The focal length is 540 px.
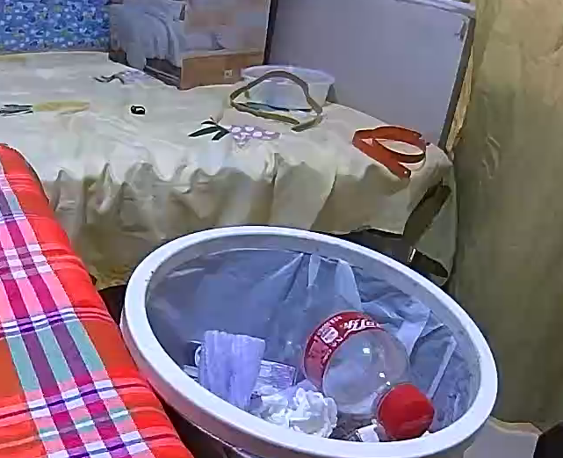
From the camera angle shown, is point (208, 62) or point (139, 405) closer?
point (139, 405)

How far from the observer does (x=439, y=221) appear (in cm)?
120.4

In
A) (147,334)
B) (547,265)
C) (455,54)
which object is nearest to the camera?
(147,334)

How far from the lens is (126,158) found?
0.763m

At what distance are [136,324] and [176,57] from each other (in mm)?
1204

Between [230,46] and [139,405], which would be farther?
[230,46]

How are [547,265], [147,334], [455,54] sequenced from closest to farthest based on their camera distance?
[147,334]
[547,265]
[455,54]

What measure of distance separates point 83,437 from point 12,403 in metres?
0.040

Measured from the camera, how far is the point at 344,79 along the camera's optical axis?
4.610 feet

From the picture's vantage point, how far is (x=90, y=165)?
28.24 inches

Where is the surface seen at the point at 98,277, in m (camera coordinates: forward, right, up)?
(0.765, -0.267, -0.066)

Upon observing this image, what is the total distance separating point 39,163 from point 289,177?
15.87 inches

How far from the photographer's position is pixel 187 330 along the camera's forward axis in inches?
15.70

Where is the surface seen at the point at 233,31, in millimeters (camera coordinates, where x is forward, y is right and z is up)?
(1428, -114, 551)

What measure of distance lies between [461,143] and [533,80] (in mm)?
254

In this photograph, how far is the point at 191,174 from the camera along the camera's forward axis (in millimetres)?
801

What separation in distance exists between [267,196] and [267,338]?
47.9 cm

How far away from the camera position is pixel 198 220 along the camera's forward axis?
2.699 feet

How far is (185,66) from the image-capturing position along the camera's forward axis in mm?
1367

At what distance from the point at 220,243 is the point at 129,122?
0.603m

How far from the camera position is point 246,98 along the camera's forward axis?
1313 mm

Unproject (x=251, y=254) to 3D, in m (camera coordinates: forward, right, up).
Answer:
(0.432, -0.024, -0.020)
